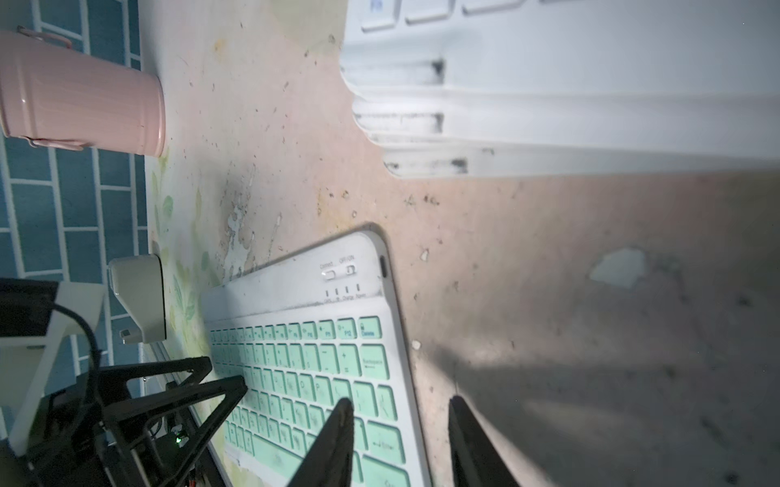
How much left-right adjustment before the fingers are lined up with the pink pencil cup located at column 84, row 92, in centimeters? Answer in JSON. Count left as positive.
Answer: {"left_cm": 30.5}
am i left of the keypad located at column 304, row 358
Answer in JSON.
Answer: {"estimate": false}
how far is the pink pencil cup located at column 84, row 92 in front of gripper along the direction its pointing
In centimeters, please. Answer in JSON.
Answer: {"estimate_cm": 24.0}
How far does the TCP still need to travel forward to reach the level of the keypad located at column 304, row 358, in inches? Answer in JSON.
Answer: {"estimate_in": 2.3}
